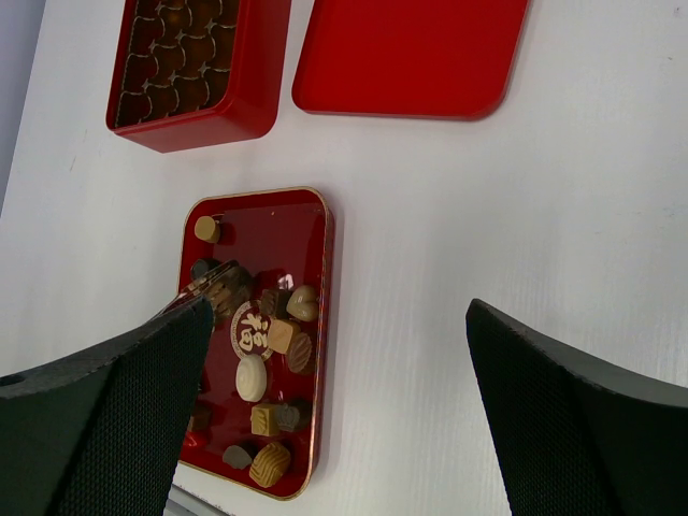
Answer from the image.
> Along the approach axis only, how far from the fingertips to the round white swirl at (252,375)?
~6.5 centimetres
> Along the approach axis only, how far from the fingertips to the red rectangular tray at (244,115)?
~24.8 centimetres
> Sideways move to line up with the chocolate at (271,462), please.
5.2 centimetres left
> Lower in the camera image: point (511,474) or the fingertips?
point (511,474)
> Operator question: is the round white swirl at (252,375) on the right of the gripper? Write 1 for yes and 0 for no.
0
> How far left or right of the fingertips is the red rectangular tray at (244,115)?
8.7 centimetres left
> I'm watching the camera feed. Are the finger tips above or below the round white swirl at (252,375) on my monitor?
above
